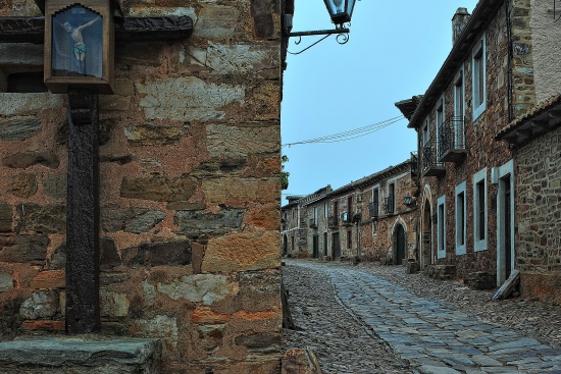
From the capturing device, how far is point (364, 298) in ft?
40.9

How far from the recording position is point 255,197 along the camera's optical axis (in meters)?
3.87

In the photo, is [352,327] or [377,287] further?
[377,287]

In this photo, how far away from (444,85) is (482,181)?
4.39m

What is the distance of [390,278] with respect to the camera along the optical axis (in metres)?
18.4

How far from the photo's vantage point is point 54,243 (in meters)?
3.83

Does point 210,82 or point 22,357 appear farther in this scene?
point 210,82

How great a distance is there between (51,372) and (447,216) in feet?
53.0

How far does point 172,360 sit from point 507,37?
10.2 m

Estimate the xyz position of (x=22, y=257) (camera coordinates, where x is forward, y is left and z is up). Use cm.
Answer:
(383, 139, -38)

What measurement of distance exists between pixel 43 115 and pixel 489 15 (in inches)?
444

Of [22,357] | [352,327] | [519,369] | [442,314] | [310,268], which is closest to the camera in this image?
[22,357]

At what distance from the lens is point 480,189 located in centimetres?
1502

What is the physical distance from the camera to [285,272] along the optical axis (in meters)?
18.0

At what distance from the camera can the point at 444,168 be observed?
18.5 meters

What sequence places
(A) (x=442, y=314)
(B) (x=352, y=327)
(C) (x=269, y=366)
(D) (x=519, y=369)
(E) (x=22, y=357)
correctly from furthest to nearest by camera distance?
(A) (x=442, y=314) > (B) (x=352, y=327) > (D) (x=519, y=369) > (C) (x=269, y=366) > (E) (x=22, y=357)

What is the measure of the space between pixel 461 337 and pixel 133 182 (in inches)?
203

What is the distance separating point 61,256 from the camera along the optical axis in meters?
3.83

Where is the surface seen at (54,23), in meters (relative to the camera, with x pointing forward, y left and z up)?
(3.59, 1.13, 0.82)

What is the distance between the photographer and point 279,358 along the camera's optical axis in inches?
151

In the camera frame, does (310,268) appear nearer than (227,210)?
No

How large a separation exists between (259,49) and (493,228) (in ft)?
35.0

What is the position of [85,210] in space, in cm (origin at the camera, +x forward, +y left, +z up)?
(369, 101, -12)
